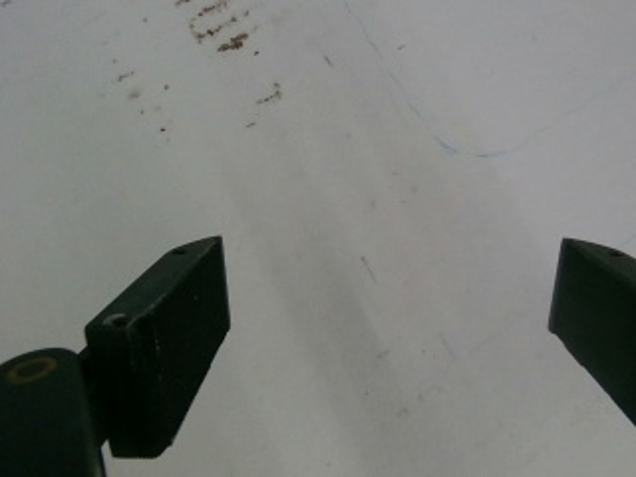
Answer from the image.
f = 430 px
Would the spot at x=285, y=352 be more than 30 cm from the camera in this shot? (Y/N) N
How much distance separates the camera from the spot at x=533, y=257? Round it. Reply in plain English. Approximately 21 cm.
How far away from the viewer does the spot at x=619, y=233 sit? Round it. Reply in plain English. Estimated at 21 cm.
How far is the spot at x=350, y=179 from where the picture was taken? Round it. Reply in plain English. Roughly 21 cm from the viewpoint.
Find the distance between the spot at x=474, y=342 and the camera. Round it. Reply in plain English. Its depth is about 20 cm.
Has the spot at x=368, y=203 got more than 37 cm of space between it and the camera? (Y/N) N
